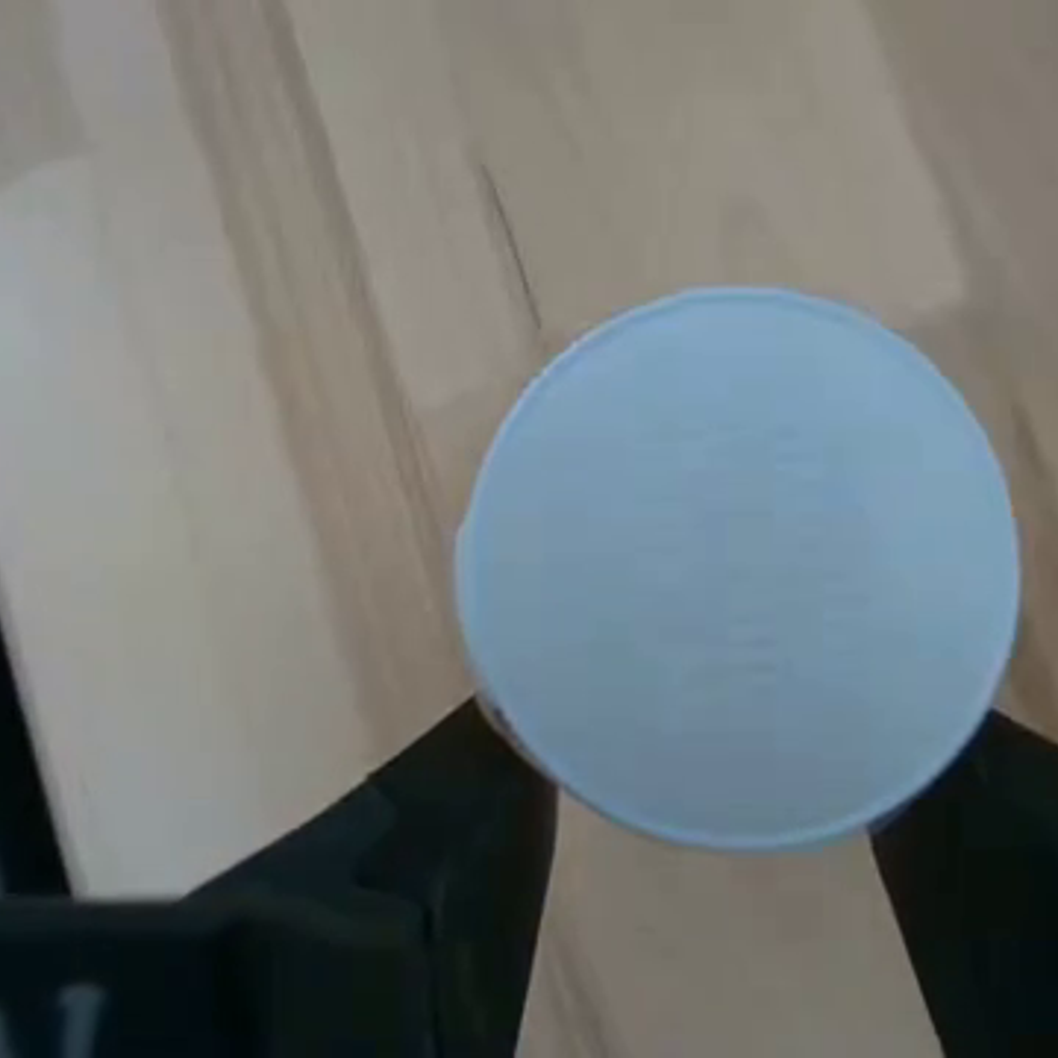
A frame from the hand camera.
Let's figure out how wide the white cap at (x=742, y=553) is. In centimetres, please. My estimate is 4.4 cm.
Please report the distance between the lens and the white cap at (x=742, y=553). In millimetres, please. The white cap at (x=742, y=553) sits about 74 mm away.
